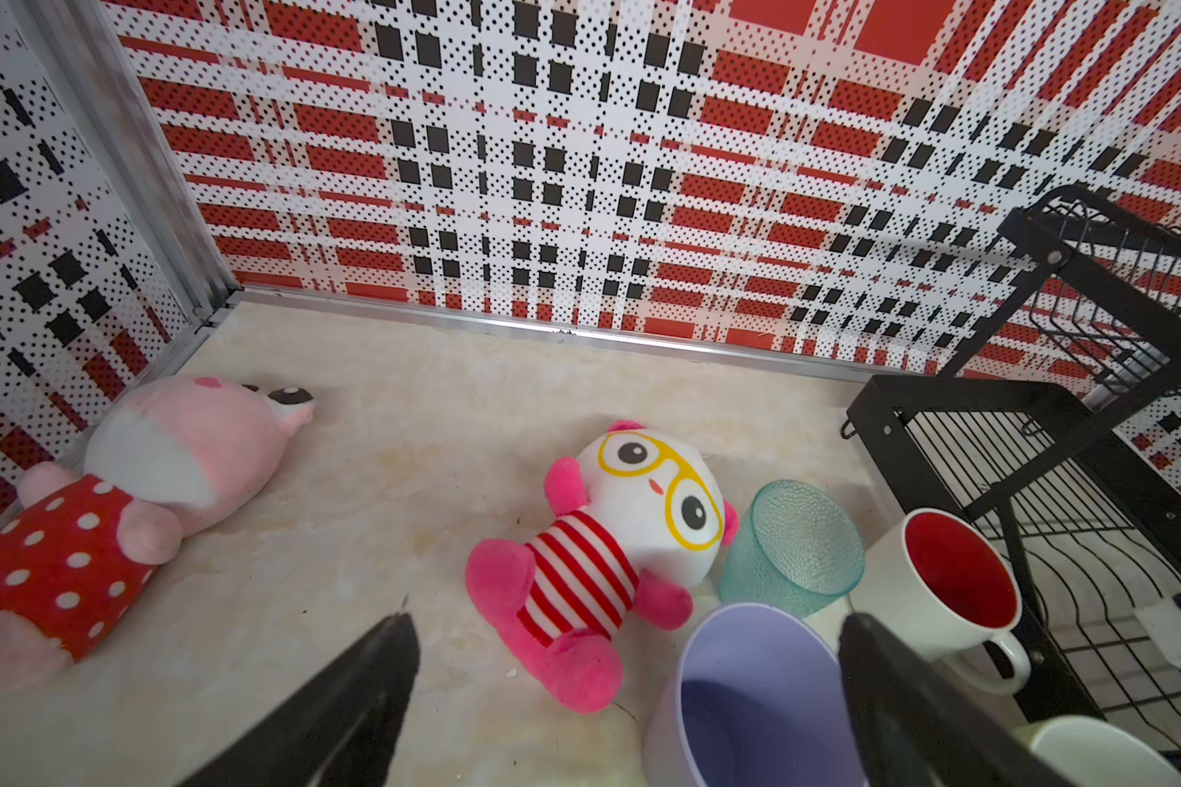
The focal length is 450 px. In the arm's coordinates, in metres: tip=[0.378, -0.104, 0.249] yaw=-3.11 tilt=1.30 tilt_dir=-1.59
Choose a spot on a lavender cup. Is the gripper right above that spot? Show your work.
Lavender cup: pixel (744, 680)
Spot straight below the gripper: below the image
Offset right in the image ≈ 0.106 m
Offset up in the image ≈ 0.046 m
Image right, in the arm's axes = (cos(yaw), sin(yaw)) = (cos(-3.11), sin(-3.11)) = (-1.000, -0.032)
Image up, in the arm's axes = (-sin(yaw), cos(yaw)) = (0.032, -1.000)
Move = offset right × image right + offset up × image up = 0.106 × (-1.000, -0.032) + 0.046 × (0.032, -1.000) = (-0.105, -0.049) m
Goal = tip + move = (0.378, -0.104) + (-0.105, -0.049) = (0.273, -0.153) m
Distance to move = √((-0.105)² + (-0.049)²) = 0.116 m
Lined up (within 0.02 m)? 0.116 ≥ 0.02, so no
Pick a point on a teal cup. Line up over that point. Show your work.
Teal cup: pixel (793, 542)
Spot straight below the gripper: below the image
Offset right in the image ≈ 0.138 m
Offset up in the image ≈ 0.110 m
Image right, in the arm's axes = (cos(yaw), sin(yaw)) = (cos(-3.11), sin(-3.11)) = (-1.000, -0.032)
Image up, in the arm's axes = (-sin(yaw), cos(yaw)) = (0.032, -1.000)
Move = offset right × image right + offset up × image up = 0.138 × (-1.000, -0.032) + 0.110 × (0.032, -1.000) = (-0.134, -0.114) m
Goal = tip + move = (0.378, -0.104) + (-0.134, -0.114) = (0.244, -0.218) m
Distance to move = √((-0.134)² + (-0.114)²) = 0.176 m
Lined up before moving (within 0.02 m)? 0.176 ≥ 0.02, so no
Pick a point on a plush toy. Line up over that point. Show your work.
Plush toy: pixel (641, 517)
Spot straight below the gripper: below the image
Offset right in the image ≈ 0.043 m
Offset up in the image ≈ 0.129 m
Image right, in the arm's axes = (cos(yaw), sin(yaw)) = (cos(-3.11), sin(-3.11)) = (-1.000, -0.032)
Image up, in the arm's axes = (-sin(yaw), cos(yaw)) = (0.032, -1.000)
Move = offset right × image right + offset up × image up = 0.043 × (-1.000, -0.032) + 0.129 × (0.032, -1.000) = (-0.039, -0.130) m
Goal = tip + move = (0.378, -0.104) + (-0.039, -0.130) = (0.339, -0.234) m
Distance to move = √((-0.039)² + (-0.130)²) = 0.136 m
Lined up before moving (within 0.02 m)? 0.136 ≥ 0.02, so no
